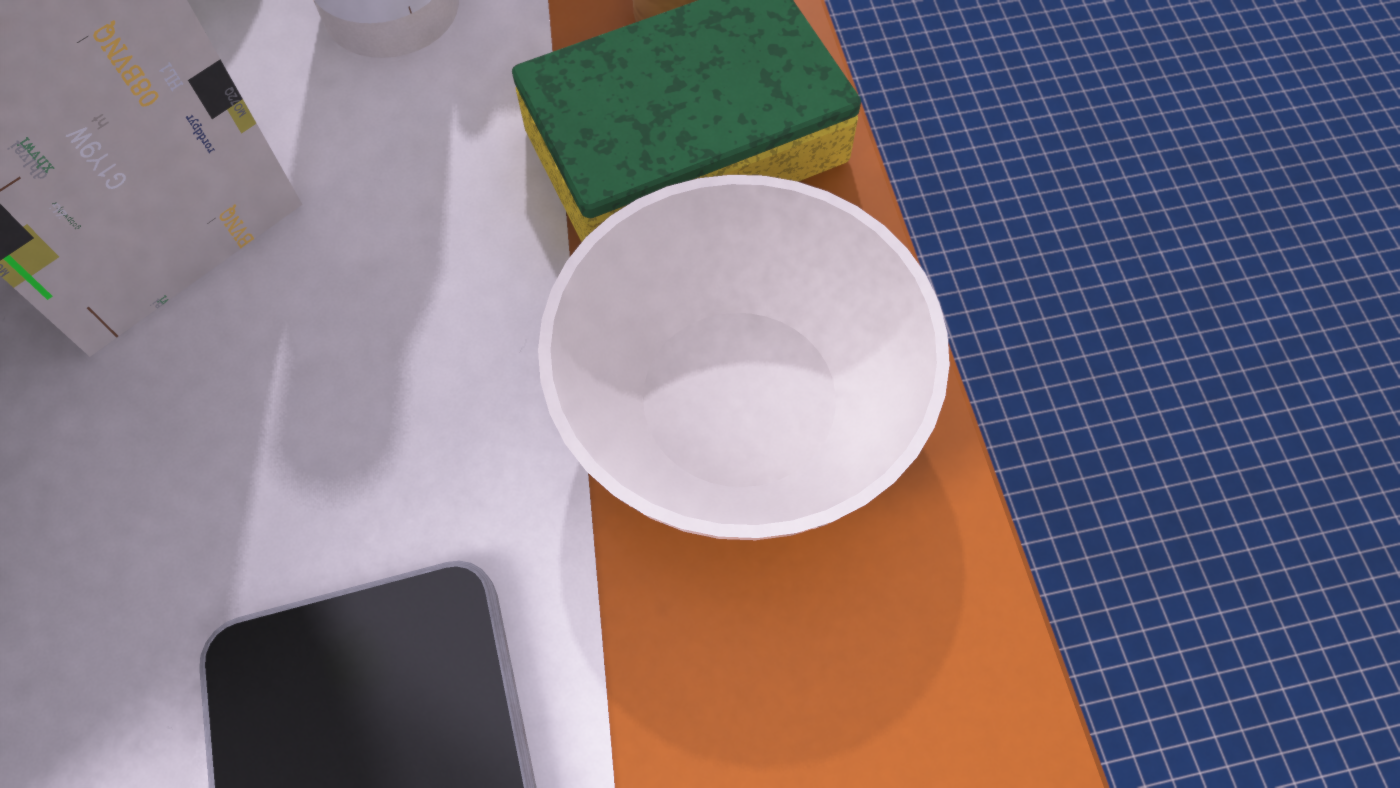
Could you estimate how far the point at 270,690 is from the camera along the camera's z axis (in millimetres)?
252

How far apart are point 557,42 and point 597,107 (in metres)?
0.061

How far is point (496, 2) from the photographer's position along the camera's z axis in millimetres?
356

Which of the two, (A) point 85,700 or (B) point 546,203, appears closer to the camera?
(A) point 85,700

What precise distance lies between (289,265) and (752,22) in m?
0.152

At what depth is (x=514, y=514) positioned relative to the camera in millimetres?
279

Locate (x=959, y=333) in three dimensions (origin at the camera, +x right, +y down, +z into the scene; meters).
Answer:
(0.277, -0.065, 1.154)

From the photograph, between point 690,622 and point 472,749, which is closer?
point 472,749

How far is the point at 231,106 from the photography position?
27.7 centimetres

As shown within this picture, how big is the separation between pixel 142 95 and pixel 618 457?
14.2 centimetres

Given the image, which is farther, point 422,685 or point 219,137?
point 219,137

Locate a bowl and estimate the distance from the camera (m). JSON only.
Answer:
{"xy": [743, 356], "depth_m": 0.295}

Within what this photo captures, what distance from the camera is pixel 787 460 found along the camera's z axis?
0.923 feet

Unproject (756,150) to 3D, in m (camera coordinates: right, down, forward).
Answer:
(0.016, -0.067, 0.298)

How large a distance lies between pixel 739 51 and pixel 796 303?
76mm

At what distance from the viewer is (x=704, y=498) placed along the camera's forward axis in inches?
10.71

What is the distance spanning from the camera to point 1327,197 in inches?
48.40

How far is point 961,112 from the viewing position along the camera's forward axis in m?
1.283
